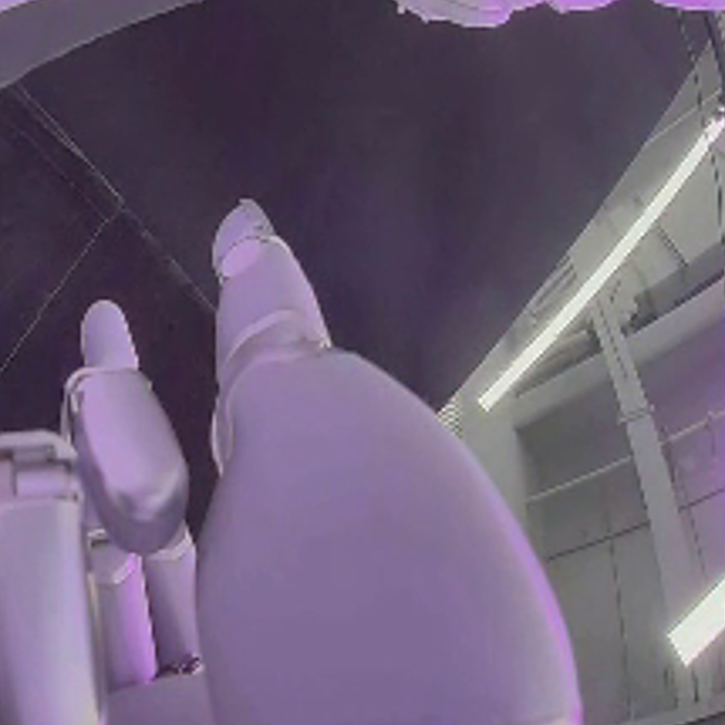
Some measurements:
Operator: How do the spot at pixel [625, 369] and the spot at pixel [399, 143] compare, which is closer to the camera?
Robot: The spot at pixel [399, 143].
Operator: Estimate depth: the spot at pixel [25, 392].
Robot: Its depth is about 0.61 metres.
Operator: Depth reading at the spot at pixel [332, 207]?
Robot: Roughly 1.09 metres.
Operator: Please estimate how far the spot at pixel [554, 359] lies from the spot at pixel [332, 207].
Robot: Best guess: 2.65 metres.
